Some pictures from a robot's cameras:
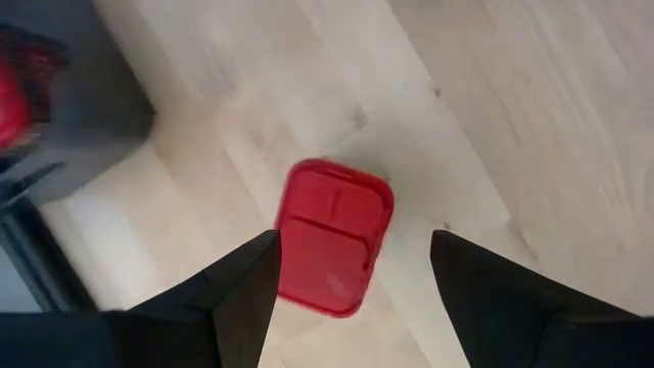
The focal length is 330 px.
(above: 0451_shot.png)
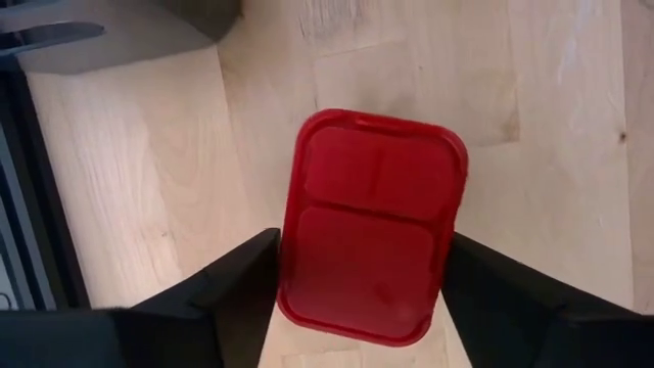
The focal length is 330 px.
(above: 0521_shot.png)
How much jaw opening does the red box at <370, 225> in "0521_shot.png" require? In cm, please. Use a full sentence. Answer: To fit around the red box at <370, 225> in "0521_shot.png", the fingers should spread 4.6 cm.
